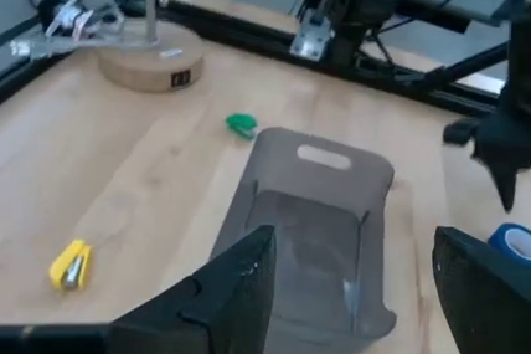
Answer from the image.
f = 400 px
(1) Turned upside down by a half turn, would the image show the blue tape roll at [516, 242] in its left half?
Solution: Yes
(2) Does a leftward nudge carry the blue tape roll away from the centre or toward the centre of the image?
Solution: Toward the centre
